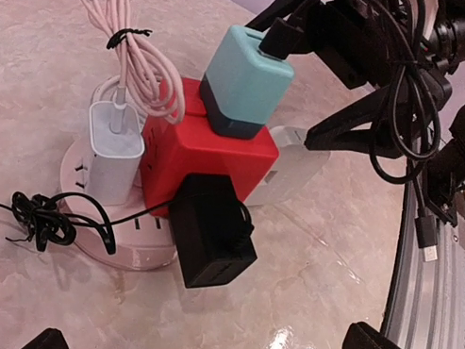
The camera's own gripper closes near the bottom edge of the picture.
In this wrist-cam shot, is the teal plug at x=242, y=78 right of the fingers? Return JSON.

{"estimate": true}

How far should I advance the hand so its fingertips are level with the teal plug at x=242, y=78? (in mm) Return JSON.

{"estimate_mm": 85}

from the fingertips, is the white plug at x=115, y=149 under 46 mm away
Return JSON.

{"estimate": false}

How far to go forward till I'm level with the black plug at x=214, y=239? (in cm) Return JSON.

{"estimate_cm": 6}

